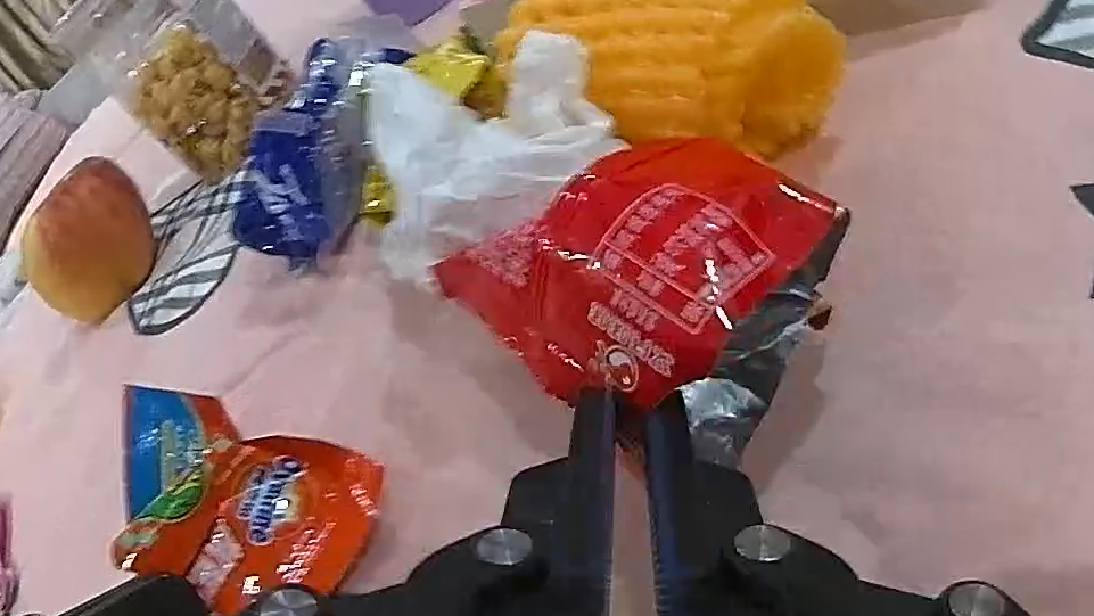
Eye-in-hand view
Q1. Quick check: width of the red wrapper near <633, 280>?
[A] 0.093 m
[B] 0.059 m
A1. B

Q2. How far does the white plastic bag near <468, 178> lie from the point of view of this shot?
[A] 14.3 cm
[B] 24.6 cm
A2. A

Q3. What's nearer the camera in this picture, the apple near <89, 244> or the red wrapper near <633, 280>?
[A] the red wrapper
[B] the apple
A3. A

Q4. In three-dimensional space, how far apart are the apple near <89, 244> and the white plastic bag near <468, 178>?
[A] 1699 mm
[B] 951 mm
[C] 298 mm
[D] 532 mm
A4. C

